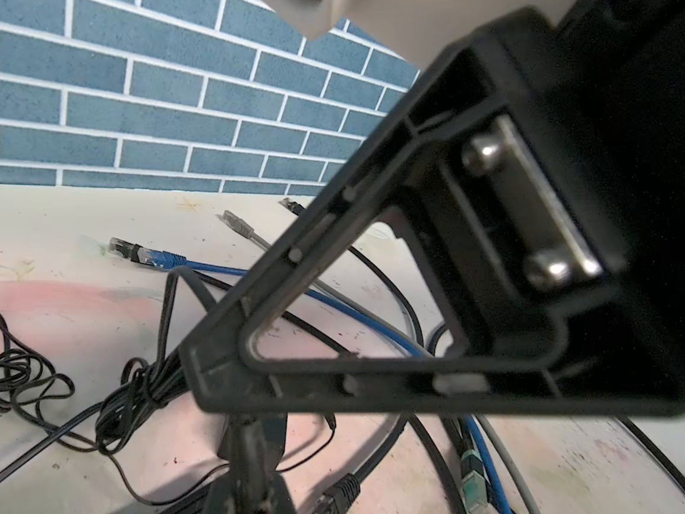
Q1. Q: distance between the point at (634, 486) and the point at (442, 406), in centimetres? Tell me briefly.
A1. distance from the point at (634, 486) to the point at (442, 406) is roughly 41.3 centimetres

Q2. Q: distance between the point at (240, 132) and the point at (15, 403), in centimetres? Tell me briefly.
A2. distance from the point at (240, 132) to the point at (15, 403) is roughly 42.3 centimetres

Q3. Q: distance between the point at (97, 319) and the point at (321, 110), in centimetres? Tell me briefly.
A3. distance from the point at (97, 319) to the point at (321, 110) is roughly 45.1 centimetres

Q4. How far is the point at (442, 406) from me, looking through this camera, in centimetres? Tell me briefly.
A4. The range from the camera to the point at (442, 406) is 7.4 centimetres.

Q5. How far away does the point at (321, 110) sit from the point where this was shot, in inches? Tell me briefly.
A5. Along the camera's viewing axis, the point at (321, 110) is 24.0 inches out.

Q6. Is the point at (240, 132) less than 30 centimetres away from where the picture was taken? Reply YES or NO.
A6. NO

